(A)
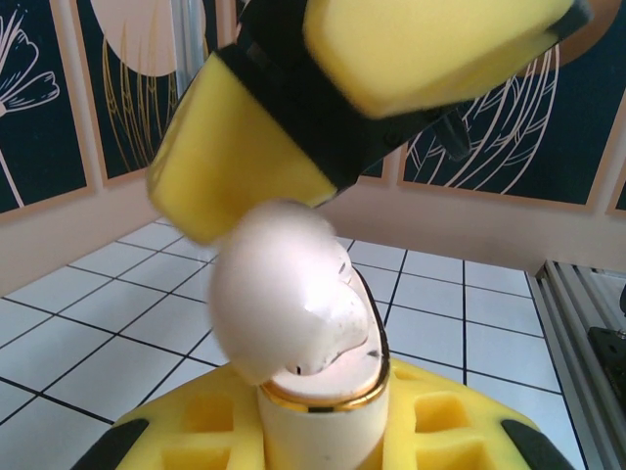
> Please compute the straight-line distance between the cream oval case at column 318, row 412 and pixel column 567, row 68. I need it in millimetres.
729mm
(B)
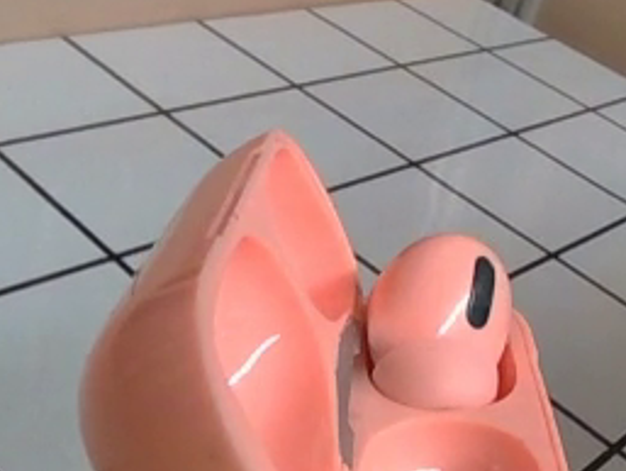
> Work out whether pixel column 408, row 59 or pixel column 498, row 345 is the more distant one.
pixel column 408, row 59
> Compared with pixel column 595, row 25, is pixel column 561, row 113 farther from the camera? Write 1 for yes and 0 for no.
0
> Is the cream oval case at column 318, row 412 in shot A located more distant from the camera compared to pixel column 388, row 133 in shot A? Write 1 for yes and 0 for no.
0
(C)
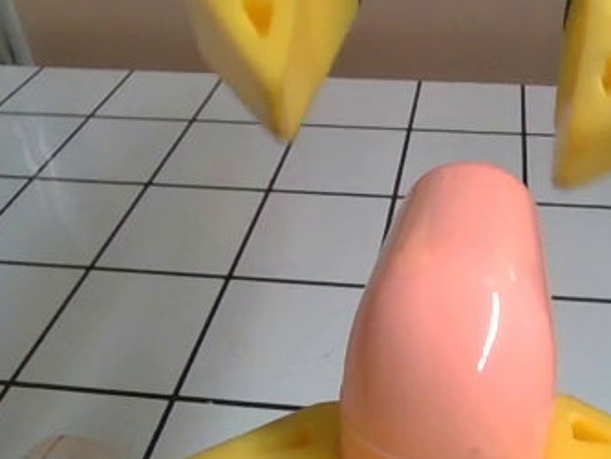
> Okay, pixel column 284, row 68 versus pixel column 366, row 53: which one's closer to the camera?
pixel column 284, row 68
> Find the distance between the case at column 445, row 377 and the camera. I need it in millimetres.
64mm
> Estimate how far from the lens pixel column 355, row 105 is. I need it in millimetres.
675mm
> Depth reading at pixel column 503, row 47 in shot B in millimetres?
751mm
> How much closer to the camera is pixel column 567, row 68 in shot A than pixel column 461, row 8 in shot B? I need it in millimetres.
214mm
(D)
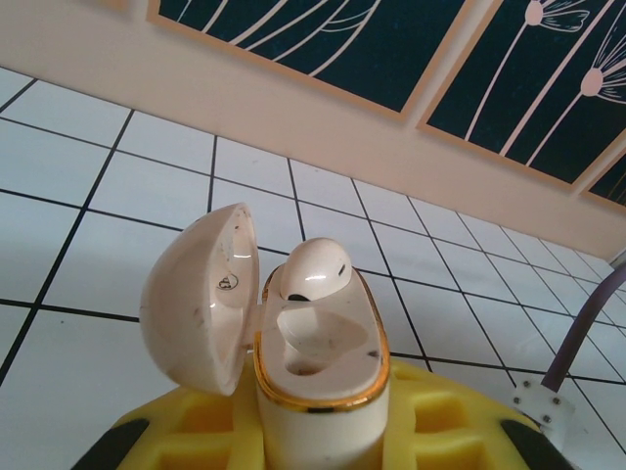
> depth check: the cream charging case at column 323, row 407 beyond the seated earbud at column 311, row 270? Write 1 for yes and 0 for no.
0
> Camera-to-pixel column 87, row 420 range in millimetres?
201mm
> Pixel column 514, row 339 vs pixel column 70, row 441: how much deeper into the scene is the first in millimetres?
236mm
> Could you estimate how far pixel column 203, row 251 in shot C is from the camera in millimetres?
532mm
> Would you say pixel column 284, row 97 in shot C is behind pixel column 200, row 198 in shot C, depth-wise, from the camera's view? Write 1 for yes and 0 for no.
0
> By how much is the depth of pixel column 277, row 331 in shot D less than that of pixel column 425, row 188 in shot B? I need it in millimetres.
460mm
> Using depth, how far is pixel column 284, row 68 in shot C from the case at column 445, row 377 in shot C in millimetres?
61mm
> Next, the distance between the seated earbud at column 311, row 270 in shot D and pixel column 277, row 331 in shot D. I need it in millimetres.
17mm
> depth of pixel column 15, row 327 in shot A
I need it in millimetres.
468mm
